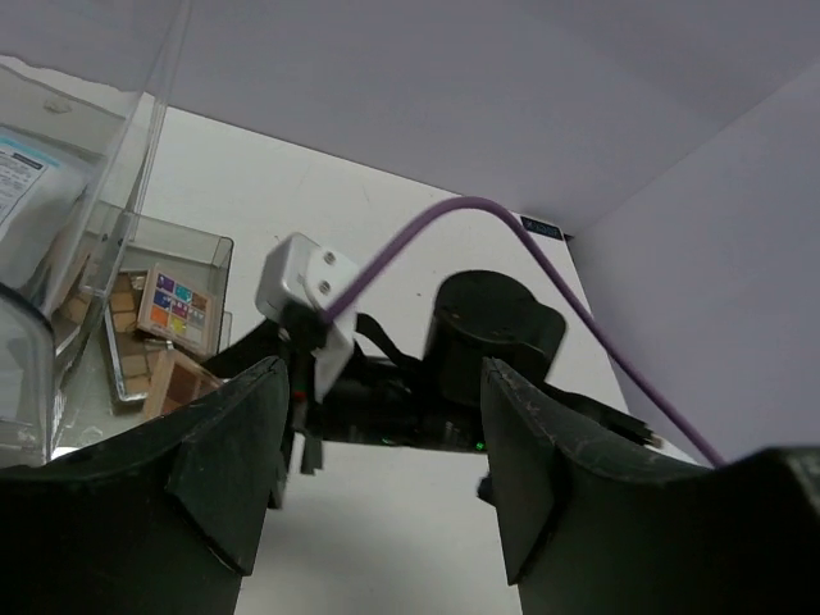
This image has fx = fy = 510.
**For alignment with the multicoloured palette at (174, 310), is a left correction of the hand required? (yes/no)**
Yes.

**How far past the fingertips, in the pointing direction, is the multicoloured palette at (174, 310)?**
To be level with the multicoloured palette at (174, 310), the gripper must still advance 21.4 centimetres.

